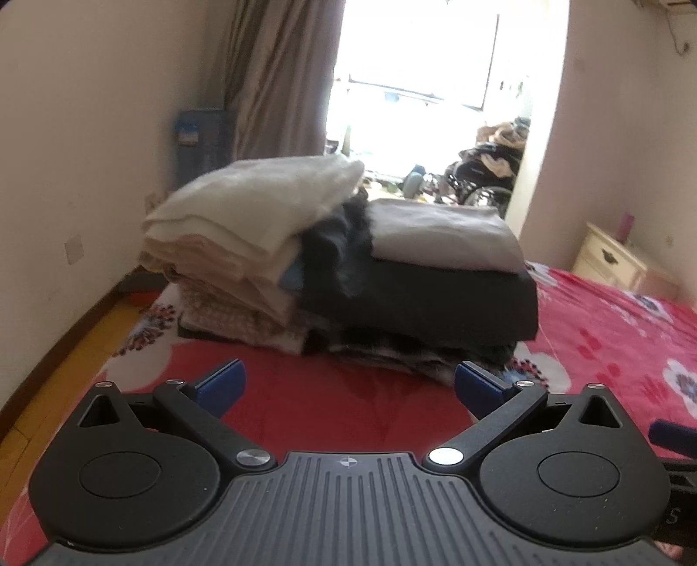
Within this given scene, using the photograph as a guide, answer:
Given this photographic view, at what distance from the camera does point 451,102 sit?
2814mm

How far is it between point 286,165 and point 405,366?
336mm

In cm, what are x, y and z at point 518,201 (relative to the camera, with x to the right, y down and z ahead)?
(102.9, -51.6, 176.3)

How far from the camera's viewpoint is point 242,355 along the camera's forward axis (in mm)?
405

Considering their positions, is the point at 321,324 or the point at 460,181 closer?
the point at 321,324

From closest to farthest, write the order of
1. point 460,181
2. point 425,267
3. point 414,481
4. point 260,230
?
point 414,481
point 260,230
point 425,267
point 460,181

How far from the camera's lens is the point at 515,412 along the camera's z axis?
7.7 centimetres

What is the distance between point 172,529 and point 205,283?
373mm

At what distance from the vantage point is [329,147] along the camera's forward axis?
198.3 cm

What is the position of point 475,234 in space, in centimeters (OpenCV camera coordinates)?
(16.5, -6.8, 40.3)

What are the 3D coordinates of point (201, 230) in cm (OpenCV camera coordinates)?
(-15.0, -5.6, 30.4)

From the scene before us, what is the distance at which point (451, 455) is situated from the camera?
63 mm

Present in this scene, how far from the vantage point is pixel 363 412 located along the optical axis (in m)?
0.366

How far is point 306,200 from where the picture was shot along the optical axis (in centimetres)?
36.6

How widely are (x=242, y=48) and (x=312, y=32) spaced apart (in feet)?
1.157

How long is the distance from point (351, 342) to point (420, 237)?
0.520 ft

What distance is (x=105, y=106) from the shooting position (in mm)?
786

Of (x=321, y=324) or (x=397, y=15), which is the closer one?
(x=321, y=324)

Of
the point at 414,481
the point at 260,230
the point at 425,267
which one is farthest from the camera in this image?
the point at 425,267

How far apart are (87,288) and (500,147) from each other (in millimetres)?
2361

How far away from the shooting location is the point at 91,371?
81.0 cm

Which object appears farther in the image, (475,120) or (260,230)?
(475,120)

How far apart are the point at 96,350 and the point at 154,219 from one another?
0.945 metres
